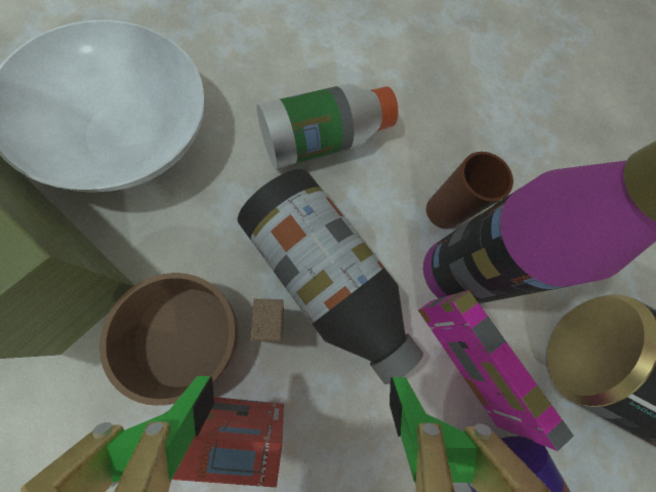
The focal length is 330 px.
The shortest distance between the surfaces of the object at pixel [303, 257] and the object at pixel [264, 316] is 0.007 m.
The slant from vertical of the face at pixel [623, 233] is 23 deg.
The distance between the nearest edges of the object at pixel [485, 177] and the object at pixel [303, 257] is 0.066 m.
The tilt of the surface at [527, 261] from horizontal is 90 deg.
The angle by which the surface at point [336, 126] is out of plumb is 46 deg.
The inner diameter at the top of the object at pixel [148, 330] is 0.065 m.
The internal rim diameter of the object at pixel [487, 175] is 0.030 m.
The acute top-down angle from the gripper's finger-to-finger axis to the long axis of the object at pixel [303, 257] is 52 deg.
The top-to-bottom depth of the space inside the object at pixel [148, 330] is 0.030 m.
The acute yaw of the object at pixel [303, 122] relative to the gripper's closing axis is 21 deg.
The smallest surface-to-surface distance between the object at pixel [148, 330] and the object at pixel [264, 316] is 0.011 m.
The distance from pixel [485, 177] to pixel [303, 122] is 0.130 m.
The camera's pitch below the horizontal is 72 deg.
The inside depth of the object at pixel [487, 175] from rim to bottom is 0.051 m.
